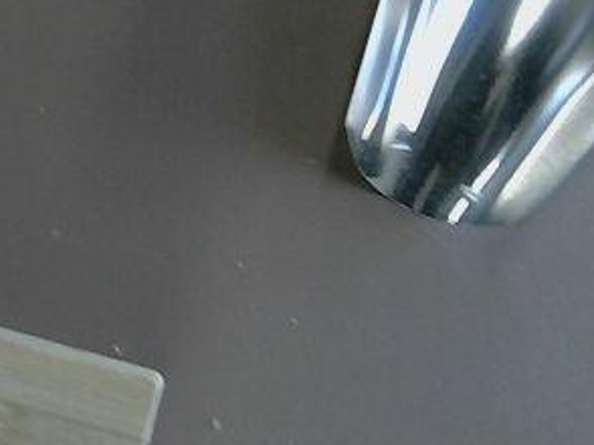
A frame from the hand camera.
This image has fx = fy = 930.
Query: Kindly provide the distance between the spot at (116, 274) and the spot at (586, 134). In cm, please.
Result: Just about 16.7 cm.
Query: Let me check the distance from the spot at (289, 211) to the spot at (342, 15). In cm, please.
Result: Best guess: 7.3 cm.
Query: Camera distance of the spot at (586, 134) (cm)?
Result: Roughly 32.0 cm from the viewpoint.
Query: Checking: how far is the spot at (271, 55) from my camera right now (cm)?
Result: The depth is 33.5 cm.
